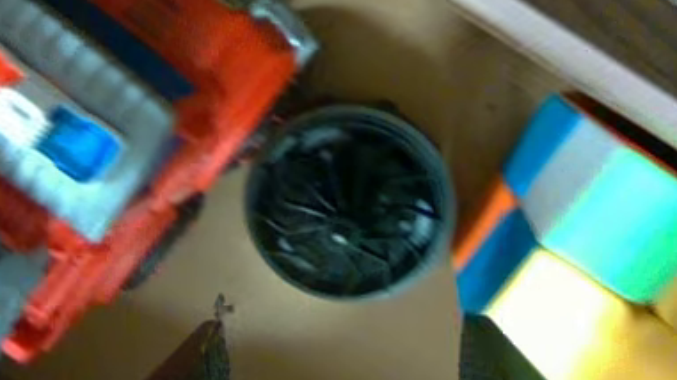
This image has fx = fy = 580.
Can I get the width of the black ribbed disc near (349, 199) in cm?

5.1 centimetres

Work out how far the multicoloured cube near (635, 258) is from the camera's viewpoint. Report lengths in cm.

11.0 centimetres

Depth comparison between the black ribbed disc near (349, 199) and the red toy truck near (68, 160): which is farther?

the black ribbed disc

